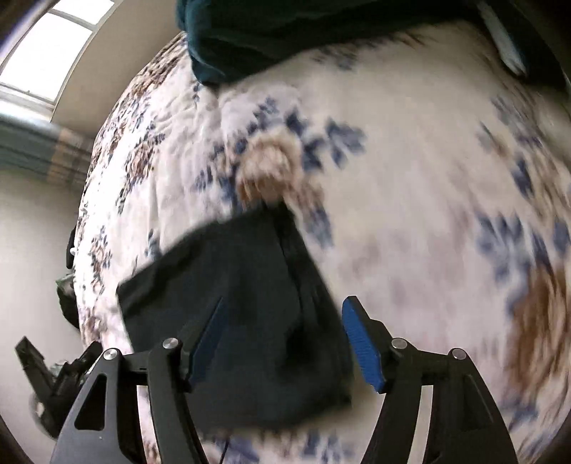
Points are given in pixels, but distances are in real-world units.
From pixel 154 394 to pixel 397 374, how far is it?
71mm

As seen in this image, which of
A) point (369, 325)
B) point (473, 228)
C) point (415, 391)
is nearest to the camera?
point (415, 391)

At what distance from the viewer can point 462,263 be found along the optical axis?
129 millimetres

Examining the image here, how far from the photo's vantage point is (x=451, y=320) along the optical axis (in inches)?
4.89

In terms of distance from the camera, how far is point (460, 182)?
0.445ft

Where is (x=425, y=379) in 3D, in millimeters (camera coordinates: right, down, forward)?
(49, 46, 53)

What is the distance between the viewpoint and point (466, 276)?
0.410 ft

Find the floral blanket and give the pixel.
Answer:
[410, 161]

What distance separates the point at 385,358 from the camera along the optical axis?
0.063m

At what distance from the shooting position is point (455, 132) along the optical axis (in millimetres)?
138

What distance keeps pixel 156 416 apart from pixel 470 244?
0.203m

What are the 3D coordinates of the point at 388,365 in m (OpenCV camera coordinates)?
(0.036, 0.041, 0.062)

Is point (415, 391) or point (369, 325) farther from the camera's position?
point (369, 325)

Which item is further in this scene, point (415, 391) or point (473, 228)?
point (473, 228)

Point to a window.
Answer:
[46,46]

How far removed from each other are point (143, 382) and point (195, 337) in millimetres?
28

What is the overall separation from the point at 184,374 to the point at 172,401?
14 millimetres

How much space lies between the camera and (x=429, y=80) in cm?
14.8

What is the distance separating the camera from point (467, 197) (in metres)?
0.132
